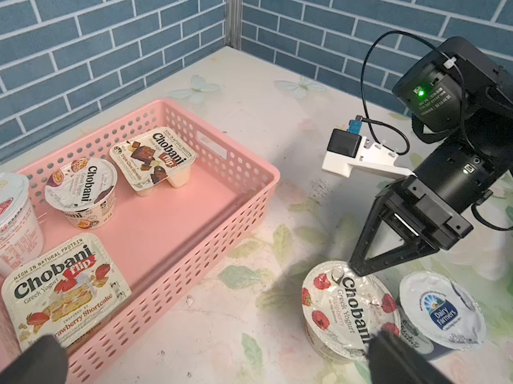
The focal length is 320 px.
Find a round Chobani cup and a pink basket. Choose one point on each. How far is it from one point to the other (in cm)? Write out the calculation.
Round Chobani cup: pixel (78, 190), depth ≈ 42.3 cm
Pink basket: pixel (166, 236), depth ≈ 43.5 cm
Difference across the image ≈ 13.0 cm
Depth difference = 43.5 - 42.3 = 1.2 cm
Total distance = sqrt(difference across the image^2 + depth difference^2) = sqrt(13.0^2 + 1.2^2) = 13.1 cm
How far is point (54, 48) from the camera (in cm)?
55.4
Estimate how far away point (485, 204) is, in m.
0.483
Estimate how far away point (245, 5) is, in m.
0.818
